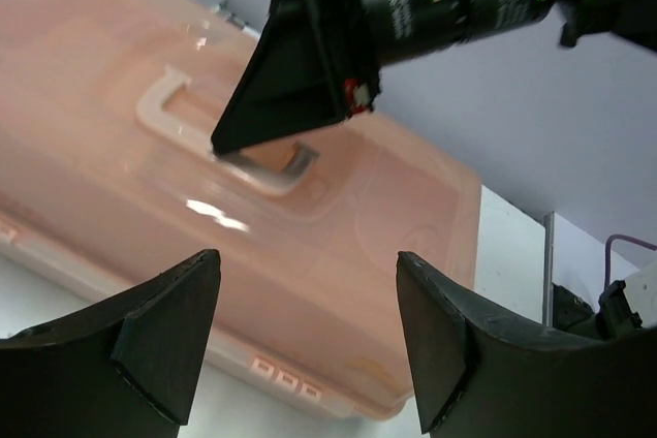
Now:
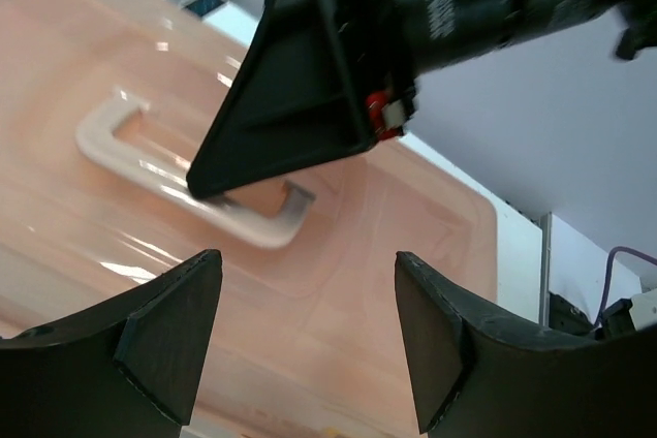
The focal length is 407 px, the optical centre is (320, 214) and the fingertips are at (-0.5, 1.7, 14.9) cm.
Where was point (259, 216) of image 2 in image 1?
[268, 169]
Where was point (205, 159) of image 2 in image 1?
[223, 127]
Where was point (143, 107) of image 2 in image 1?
[186, 83]
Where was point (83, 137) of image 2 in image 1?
[138, 106]
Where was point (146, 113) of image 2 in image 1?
[188, 86]
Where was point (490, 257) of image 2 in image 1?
[473, 227]
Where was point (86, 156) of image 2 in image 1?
[140, 120]
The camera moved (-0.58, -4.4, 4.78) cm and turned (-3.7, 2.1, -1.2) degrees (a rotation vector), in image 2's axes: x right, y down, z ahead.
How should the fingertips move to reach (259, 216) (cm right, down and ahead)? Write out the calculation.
Match in image 1: (268, 169)
Lens distortion: small
With the camera's turn undone = (268, 169) rotated by (3.7, -2.1, 1.2) degrees = (253, 141)
Disparity in y = 141 - 216 = -75 px
Pixels from centre = 141 - 214 = -73 px
Depth = (focal length * move down - pixels from centre * move ahead) / disparity = (407 * (-4.4) - (-73) * 4.78) / (-75) = (-1790.8 - (-348.94)) / (-75) = -1441.86 / (-75) = 19.2 cm
Right of the camera = (x - centre x) * depth / focal length = (259 - 320) * 19.2 / 407 = -2.9 cm
Down from the camera = (y - centre y) * depth / focal length = (216 - 214) * 19.2 / 407 = 0.1 cm
Offset = (right, down, depth) - fingertips = (-2.9, 0.1, 19.2) - (-0.5, 1.7, 14.9) = (-2.4, -1.6, 4.3) cm
Between the fingers? no
